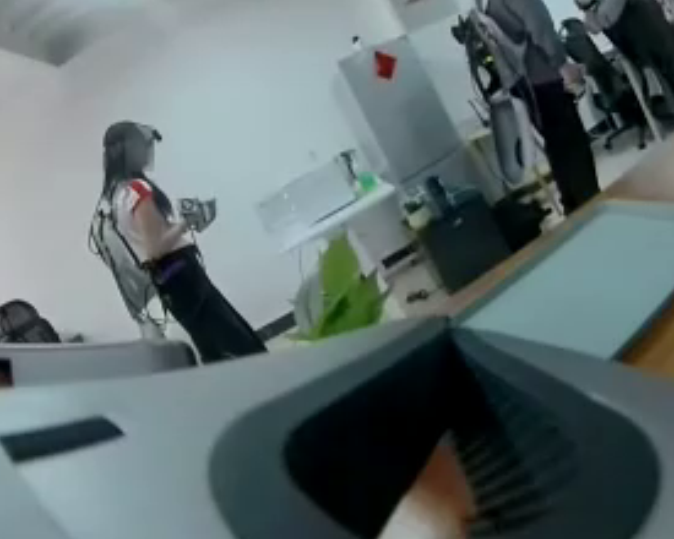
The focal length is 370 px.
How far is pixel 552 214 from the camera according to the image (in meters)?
2.125

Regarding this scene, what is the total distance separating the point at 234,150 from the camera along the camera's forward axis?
2751mm

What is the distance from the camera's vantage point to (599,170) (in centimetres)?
218.0

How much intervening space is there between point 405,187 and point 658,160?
1.745 metres

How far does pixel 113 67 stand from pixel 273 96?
4.520ft

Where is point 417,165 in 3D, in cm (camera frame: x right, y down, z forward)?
(48.2, -62.2, 218.5)

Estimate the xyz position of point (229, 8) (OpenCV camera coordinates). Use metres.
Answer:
(-0.965, -1.907, 2.449)

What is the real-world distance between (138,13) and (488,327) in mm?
3400

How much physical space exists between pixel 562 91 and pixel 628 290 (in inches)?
57.27

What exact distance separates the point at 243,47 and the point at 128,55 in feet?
3.208

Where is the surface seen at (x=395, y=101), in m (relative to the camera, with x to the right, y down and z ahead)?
(0.328, -1.001, 2.077)

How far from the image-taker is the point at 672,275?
1.034 feet

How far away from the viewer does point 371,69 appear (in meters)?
2.017

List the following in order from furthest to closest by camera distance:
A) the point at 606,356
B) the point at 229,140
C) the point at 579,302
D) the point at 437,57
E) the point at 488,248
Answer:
the point at 229,140, the point at 437,57, the point at 488,248, the point at 579,302, the point at 606,356

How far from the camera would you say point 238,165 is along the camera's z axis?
2.779 m

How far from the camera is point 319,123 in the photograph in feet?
8.692

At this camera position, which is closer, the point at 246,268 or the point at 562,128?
the point at 562,128

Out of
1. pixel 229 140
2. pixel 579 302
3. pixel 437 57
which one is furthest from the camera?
pixel 229 140

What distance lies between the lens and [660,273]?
0.332 metres

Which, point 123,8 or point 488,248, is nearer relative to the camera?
point 488,248

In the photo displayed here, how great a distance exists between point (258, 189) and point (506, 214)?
179.0cm

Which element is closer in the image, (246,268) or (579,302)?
(579,302)

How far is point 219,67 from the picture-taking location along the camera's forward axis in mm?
2581
